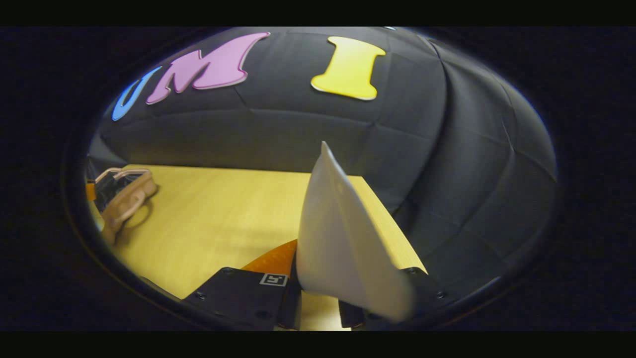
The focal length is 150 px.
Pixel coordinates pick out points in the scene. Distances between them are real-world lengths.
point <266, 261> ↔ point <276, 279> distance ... 3.4 centimeters.
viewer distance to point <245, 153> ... 36.1 centimeters.
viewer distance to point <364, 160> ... 41.2 centimeters.
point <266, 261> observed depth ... 9.4 centimeters.
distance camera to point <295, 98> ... 27.0 centimeters.
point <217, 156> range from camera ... 35.2 centimeters.
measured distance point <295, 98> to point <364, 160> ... 26.9 centimeters.
